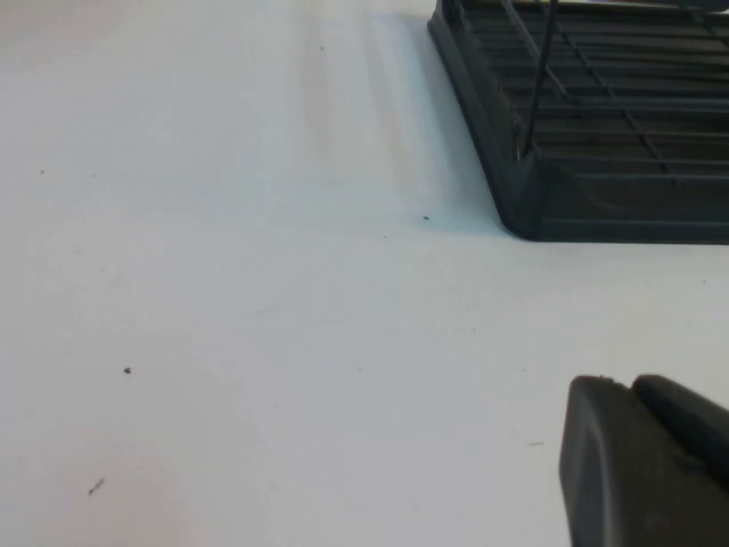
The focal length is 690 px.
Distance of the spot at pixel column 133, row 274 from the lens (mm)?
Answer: 342 mm
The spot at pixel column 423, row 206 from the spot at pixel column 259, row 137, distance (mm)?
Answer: 126 mm
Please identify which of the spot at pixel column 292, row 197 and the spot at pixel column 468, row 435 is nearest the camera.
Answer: the spot at pixel column 468, row 435
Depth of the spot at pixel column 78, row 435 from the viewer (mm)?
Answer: 269 mm
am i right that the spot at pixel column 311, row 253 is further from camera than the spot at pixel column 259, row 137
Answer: no
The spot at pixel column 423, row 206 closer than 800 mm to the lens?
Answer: yes
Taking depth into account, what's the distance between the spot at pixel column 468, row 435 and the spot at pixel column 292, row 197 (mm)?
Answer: 184 mm
